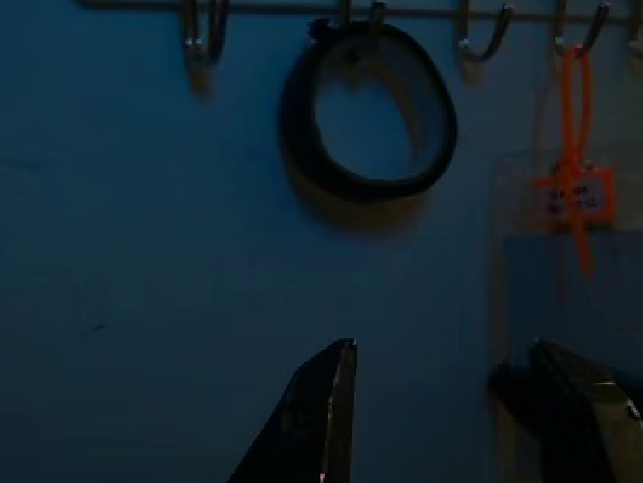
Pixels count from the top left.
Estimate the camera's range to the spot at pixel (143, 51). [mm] 165 millimeters
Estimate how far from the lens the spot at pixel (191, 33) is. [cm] 16.9 centimeters
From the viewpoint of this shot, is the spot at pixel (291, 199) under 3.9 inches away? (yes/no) no
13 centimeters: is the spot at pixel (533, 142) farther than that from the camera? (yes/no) yes
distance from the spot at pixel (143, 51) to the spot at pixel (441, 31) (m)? 0.089 meters
